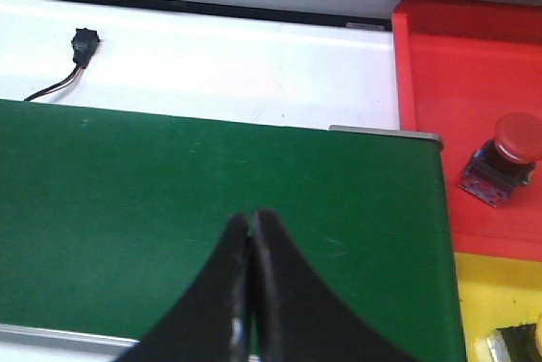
What is the lateral distance, with direction, from the gripper tips to the red tray @ (481, 54)?
a) right: 22.4 centimeters
b) left: 22.4 centimeters
a

What is the lateral distance, with direction, from the gripper tips to the yellow tray @ (494, 295)?
a) left: 17.2 centimeters
b) right: 17.2 centimeters
b

In the approach direction, what's the distance between the fingertips and the red tray @ (481, 54)?
a) 78.8 centimeters
b) 36.5 centimeters
c) 16.9 centimeters
b

40 centimeters forward along the gripper axis — would that still leave it short of the yellow tray @ (494, 295)?
a) Yes
b) No
b

